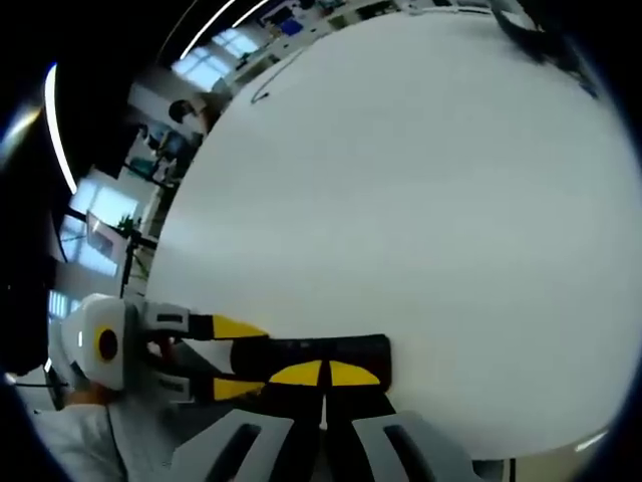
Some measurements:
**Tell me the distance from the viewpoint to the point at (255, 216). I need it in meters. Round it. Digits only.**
0.26

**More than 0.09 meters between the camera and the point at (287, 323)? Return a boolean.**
true

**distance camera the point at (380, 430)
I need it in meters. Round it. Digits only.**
0.05

